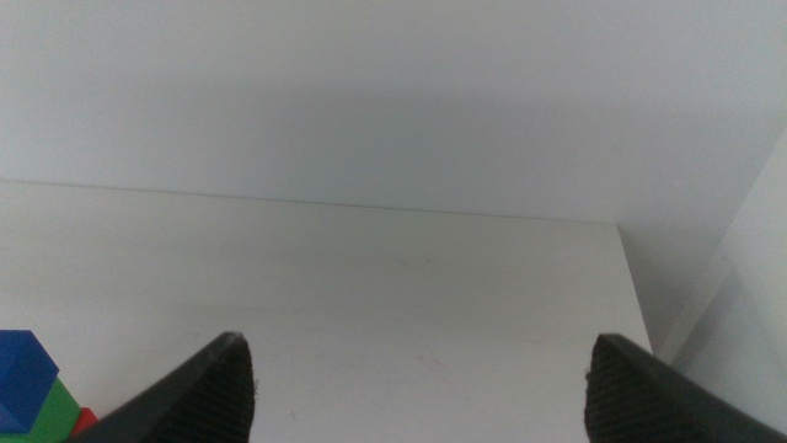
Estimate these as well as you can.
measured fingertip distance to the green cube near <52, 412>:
41.8 cm.
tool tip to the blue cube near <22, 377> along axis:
22.3 cm.
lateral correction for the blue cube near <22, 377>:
Left.
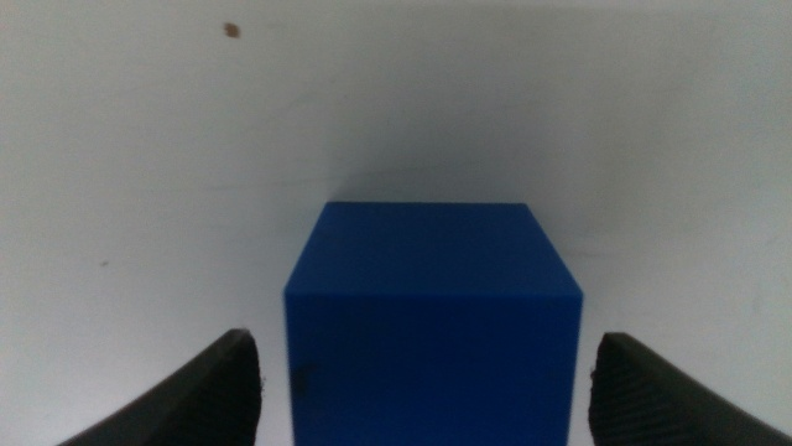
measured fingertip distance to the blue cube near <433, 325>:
1.8 cm.
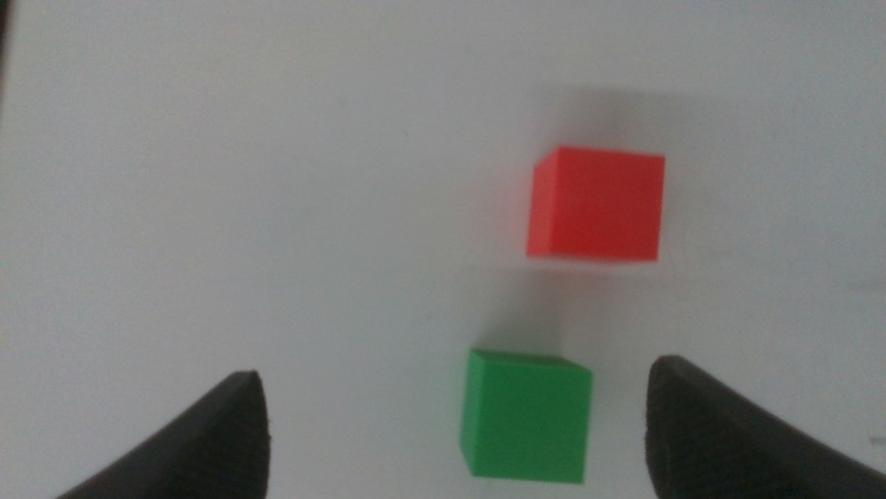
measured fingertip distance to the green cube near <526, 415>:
16.0 cm.
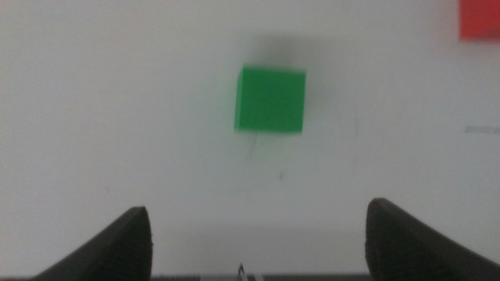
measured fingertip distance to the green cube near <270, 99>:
16.1 cm.
